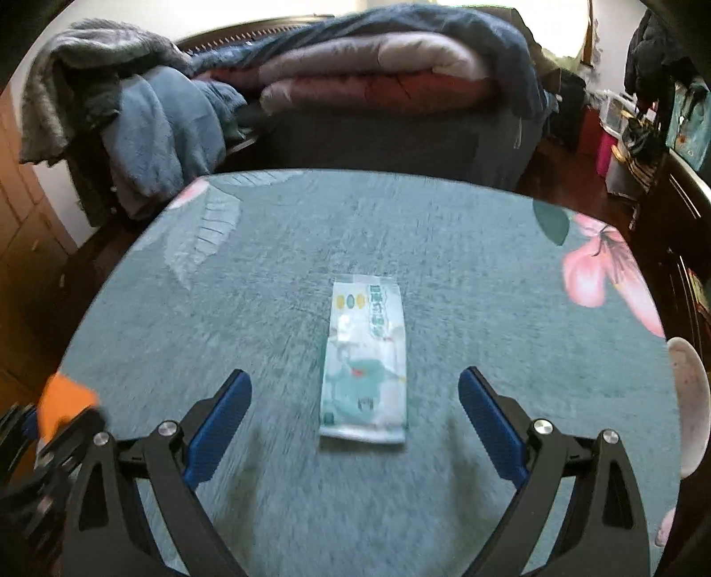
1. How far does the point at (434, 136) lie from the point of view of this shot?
I'd say 40.6 centimetres.
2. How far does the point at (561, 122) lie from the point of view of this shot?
I'd say 150.9 centimetres.
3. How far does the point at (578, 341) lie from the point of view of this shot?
I'd say 13.8 centimetres.
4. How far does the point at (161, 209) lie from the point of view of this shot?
I'd say 49.7 centimetres.
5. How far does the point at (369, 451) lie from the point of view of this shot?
I'd say 11.7 centimetres.
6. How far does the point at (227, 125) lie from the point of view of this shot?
I'd say 53.7 centimetres.
